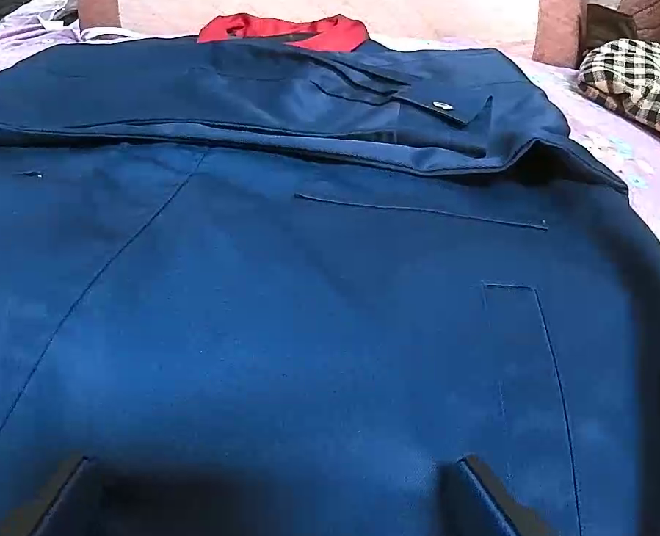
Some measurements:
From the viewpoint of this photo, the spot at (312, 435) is 10.9 centimetres away.
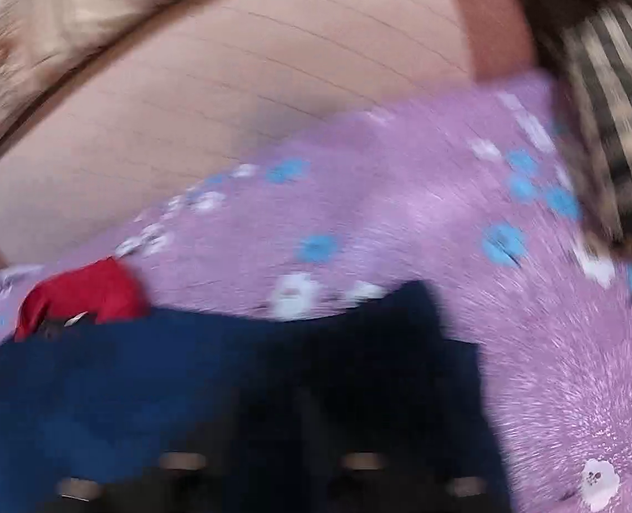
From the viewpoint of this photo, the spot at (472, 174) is 17.0 centimetres away.
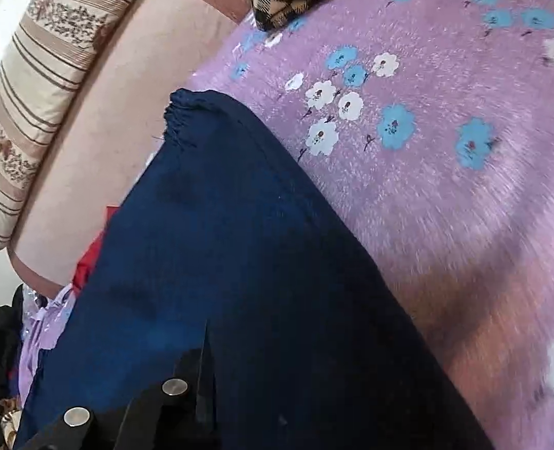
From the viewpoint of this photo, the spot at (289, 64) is 22.9 centimetres away.
